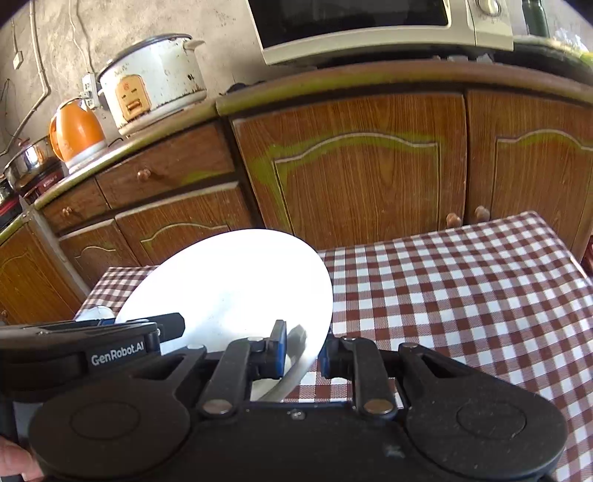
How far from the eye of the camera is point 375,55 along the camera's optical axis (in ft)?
1.23

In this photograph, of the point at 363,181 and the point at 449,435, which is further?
the point at 363,181

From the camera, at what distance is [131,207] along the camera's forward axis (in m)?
0.55

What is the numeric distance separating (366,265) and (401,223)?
0.449ft

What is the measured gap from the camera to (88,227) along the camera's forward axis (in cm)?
60.9

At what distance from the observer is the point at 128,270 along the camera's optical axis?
52.0cm

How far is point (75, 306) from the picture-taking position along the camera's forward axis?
0.78m

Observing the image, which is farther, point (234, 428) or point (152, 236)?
point (152, 236)

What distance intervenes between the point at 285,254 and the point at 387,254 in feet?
0.83

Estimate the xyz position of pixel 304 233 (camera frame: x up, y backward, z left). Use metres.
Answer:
(0.049, -0.505, -0.012)

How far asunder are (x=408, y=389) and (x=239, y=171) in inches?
18.36

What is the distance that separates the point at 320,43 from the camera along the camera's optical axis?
351 millimetres

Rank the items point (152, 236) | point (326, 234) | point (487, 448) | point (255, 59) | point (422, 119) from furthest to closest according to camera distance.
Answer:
1. point (255, 59)
2. point (152, 236)
3. point (326, 234)
4. point (422, 119)
5. point (487, 448)

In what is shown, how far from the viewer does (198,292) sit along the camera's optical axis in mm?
189

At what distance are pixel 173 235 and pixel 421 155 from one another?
0.52 metres

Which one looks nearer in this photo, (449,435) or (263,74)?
(449,435)

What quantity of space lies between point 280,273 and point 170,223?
0.48 meters

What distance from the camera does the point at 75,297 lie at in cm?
77.9

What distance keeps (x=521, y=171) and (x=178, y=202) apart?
0.66m

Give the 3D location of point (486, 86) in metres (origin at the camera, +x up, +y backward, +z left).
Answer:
(0.257, -0.275, -0.280)

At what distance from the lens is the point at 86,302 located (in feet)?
1.49

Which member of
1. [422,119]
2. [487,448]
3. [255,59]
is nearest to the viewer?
[487,448]

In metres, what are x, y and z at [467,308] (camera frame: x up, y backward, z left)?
(-0.054, -0.267, -0.192)
